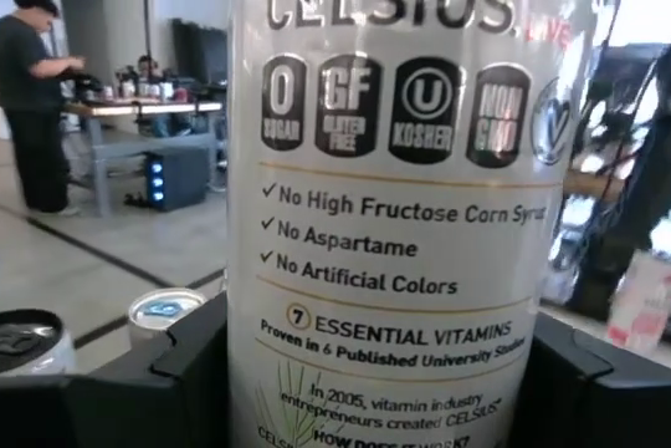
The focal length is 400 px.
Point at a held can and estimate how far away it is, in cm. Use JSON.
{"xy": [395, 224], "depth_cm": 5.4}
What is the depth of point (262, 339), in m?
0.064
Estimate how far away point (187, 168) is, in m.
3.403
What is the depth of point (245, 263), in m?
0.065
